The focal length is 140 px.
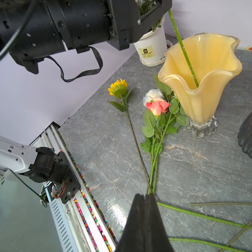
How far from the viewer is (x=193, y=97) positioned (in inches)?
9.92

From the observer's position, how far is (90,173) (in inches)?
20.19

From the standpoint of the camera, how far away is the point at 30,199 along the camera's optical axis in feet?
1.890

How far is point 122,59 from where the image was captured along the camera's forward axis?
787 millimetres

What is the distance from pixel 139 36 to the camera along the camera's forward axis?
167 millimetres

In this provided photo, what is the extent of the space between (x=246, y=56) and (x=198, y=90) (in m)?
0.408

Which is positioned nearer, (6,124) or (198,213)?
(198,213)

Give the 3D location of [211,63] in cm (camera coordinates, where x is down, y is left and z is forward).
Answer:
(-11.7, -17.0, 26.2)

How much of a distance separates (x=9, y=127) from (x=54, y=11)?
27.96 inches

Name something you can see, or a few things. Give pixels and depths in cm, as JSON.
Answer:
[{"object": "small sunflower", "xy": [118, 87], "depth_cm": 58.9}]

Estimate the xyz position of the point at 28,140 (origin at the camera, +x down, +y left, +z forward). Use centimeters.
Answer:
(6.3, 46.7, 75.0)

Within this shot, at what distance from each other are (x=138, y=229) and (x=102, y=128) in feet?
1.770

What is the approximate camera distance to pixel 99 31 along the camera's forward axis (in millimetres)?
148

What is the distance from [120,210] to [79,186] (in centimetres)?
17.6

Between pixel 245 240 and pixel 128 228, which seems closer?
pixel 128 228

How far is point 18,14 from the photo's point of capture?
0.128m

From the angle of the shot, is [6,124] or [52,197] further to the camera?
[6,124]

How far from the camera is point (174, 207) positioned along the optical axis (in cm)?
33.3
